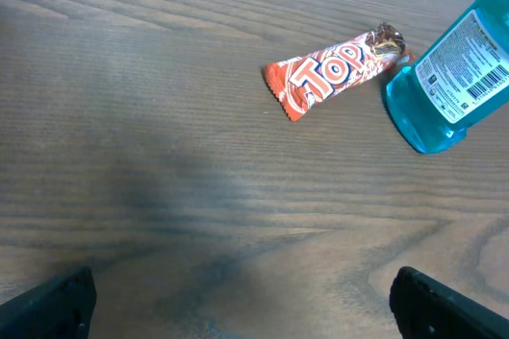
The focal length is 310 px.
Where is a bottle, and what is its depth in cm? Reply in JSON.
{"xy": [483, 62], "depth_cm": 20.7}
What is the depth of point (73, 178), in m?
0.185
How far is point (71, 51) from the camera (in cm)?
22.5
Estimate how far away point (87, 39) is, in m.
0.234
